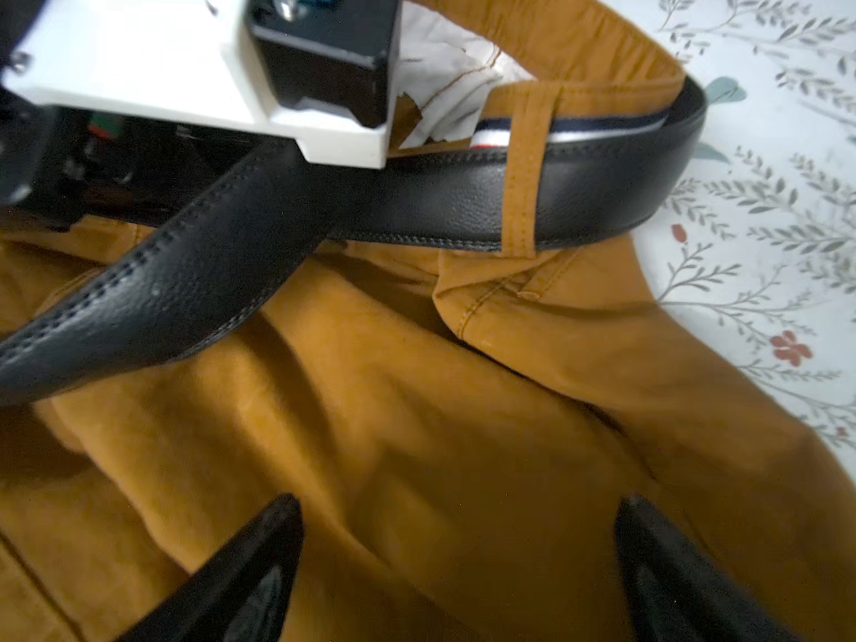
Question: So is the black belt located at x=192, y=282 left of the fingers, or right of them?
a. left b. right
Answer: a

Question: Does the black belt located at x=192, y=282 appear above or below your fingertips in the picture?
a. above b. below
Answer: a

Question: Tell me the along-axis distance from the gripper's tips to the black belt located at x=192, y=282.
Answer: 1.7 cm

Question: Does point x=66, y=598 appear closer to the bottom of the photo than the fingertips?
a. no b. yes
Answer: b

